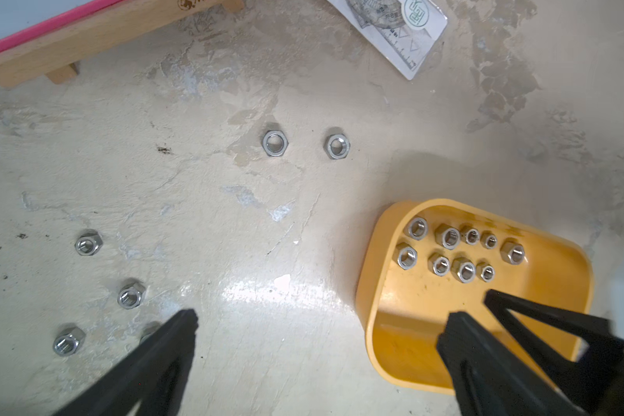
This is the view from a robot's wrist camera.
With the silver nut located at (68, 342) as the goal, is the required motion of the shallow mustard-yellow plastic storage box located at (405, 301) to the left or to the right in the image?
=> Left
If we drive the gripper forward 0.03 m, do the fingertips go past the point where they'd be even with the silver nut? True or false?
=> False
